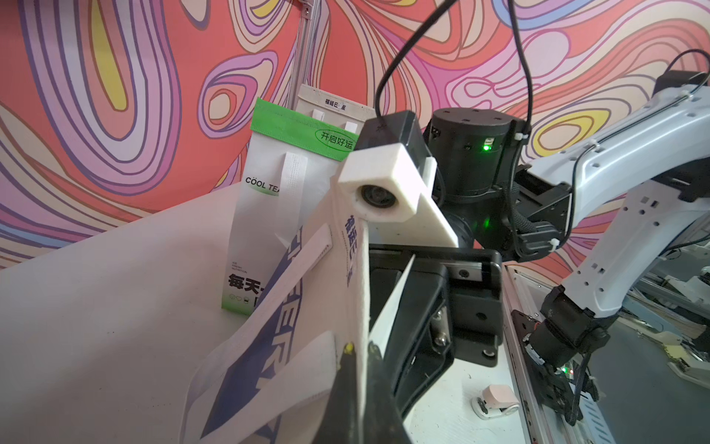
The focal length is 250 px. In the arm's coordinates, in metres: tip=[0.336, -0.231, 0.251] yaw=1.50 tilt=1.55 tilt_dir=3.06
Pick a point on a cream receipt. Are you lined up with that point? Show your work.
Cream receipt: at (390, 307)
Going straight down, the gripper lands at: (356, 358)
Offset right in the picture ≈ 0.020 m
Offset up in the picture ≈ 0.033 m
Picture right, in the arm's axes = (cos(yaw), sin(yaw)) = (cos(1.50), sin(1.50)) = (0.071, 0.997)
Picture up, in the arm's axes = (-sin(yaw), cos(yaw)) = (-0.997, 0.071)
Move = offset right × picture right + offset up × picture up = 0.020 × (0.071, 0.997) + 0.033 × (-0.997, 0.071) = (-0.031, 0.022) m
Goal = tip + move = (0.336, -0.231) + (-0.031, 0.022) = (0.305, -0.209) m
Distance to move = √((-0.031)² + 0.022²) = 0.038 m
Lined up (within 0.02 m)? 0.038 ≥ 0.02, so no
